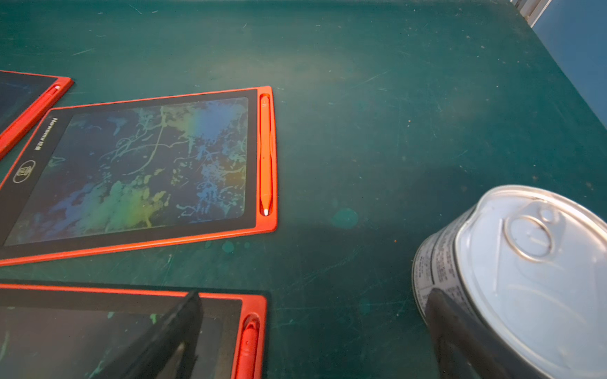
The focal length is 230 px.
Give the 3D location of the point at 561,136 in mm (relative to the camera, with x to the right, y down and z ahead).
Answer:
(236, -45, 206)

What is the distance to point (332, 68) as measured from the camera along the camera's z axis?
10.15 inches

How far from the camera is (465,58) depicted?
0.260m

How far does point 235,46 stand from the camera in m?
0.282

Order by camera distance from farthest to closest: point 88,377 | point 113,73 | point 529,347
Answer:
point 113,73
point 88,377
point 529,347

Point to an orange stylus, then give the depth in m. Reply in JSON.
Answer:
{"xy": [265, 151], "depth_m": 0.207}

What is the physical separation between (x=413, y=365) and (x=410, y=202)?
97 mm

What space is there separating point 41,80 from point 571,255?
0.458 metres

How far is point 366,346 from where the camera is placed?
14.2cm

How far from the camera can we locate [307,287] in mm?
157

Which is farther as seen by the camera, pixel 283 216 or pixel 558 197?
pixel 283 216

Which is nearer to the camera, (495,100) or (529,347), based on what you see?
(529,347)

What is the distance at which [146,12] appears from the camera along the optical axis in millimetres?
328

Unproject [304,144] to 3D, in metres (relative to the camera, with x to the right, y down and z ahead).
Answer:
(0.001, -0.039, 0.211)

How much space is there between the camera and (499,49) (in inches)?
10.50

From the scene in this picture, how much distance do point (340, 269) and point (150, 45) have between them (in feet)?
1.097

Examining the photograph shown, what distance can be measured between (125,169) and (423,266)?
239 millimetres

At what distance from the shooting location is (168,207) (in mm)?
186
